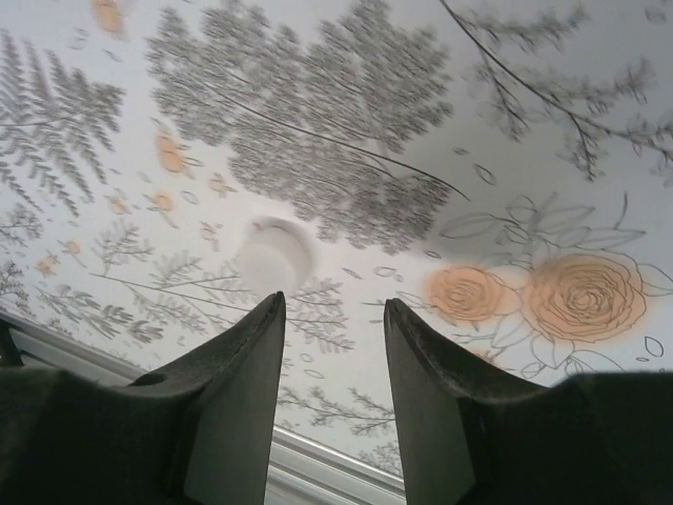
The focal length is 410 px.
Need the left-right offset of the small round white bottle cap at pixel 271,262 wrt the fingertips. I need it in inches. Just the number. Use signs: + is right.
-1.2
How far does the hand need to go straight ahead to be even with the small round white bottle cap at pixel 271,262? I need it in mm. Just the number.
40
